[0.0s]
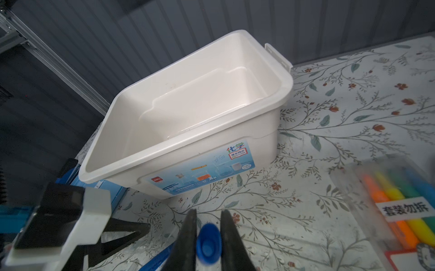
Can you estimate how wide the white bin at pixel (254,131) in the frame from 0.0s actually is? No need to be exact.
30 cm
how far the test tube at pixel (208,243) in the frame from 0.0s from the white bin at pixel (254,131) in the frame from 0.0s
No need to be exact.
16 cm
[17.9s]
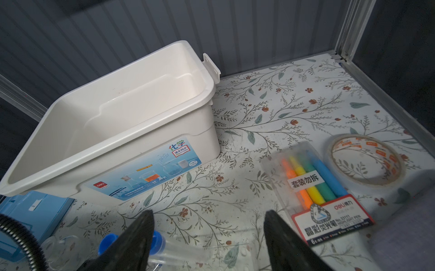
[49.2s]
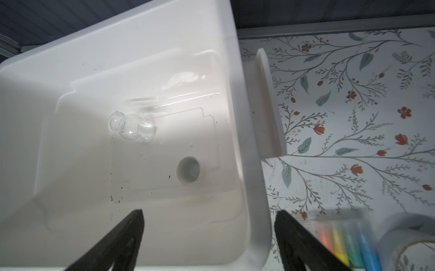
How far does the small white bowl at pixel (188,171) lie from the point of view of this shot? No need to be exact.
29 cm
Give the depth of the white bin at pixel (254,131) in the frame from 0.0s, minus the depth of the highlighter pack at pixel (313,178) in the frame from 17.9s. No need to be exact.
-4 cm
